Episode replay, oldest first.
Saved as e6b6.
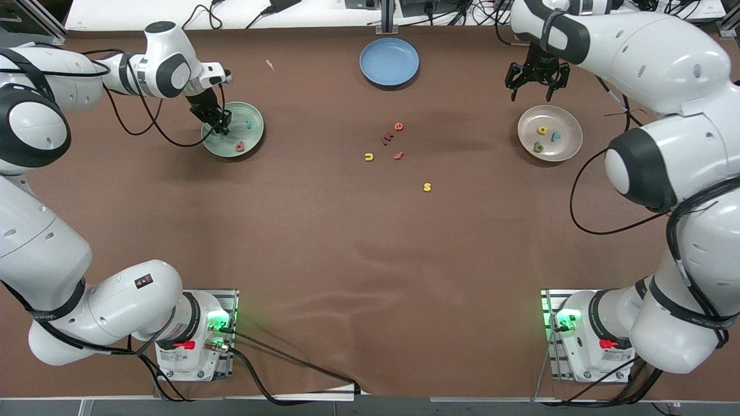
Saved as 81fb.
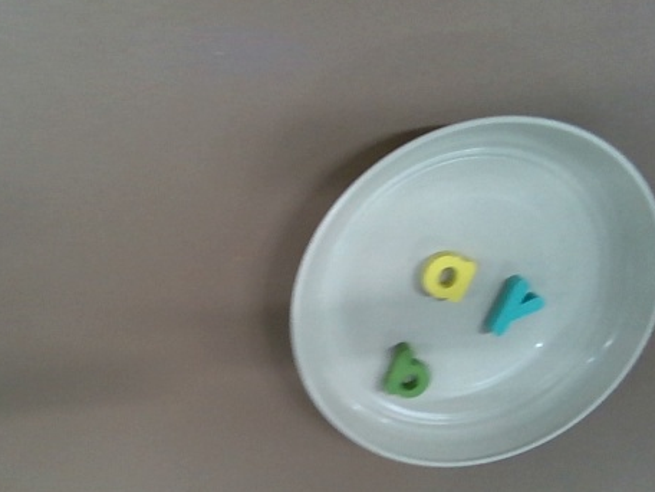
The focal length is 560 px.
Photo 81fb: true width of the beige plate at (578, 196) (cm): 19.8
